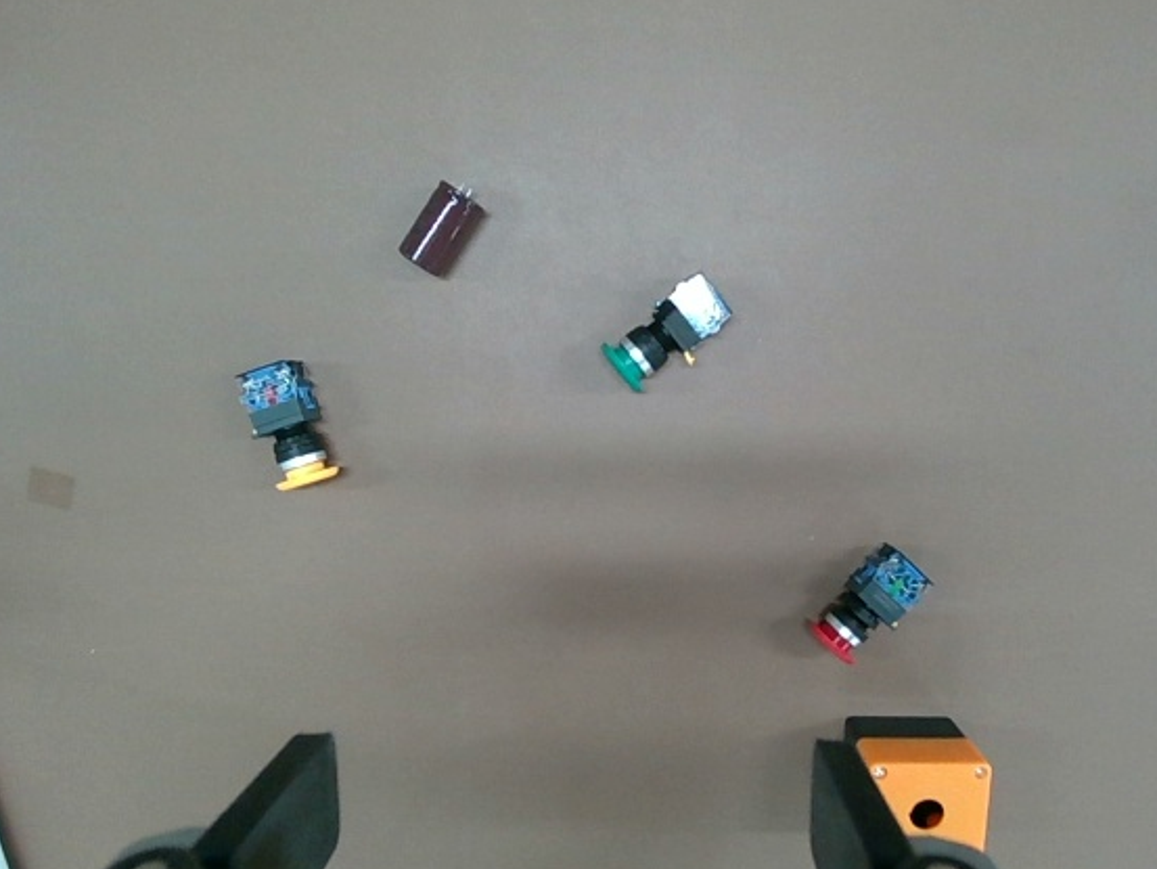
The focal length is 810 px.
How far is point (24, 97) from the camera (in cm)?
49.7
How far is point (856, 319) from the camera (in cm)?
52.0
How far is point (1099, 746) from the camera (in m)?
0.57
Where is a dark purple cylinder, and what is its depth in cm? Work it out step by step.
Pixel: (450, 216)
Edges: (420, 264), (465, 192)
Size in pixels = √((465 − 420)² + (264 − 192)²) = 85 px
Real size ≈ 5.1 cm
Distance from the camera = focal length × real size ÷ size in pixels = 810 × 5.1 ÷ 85 = 48.6 cm
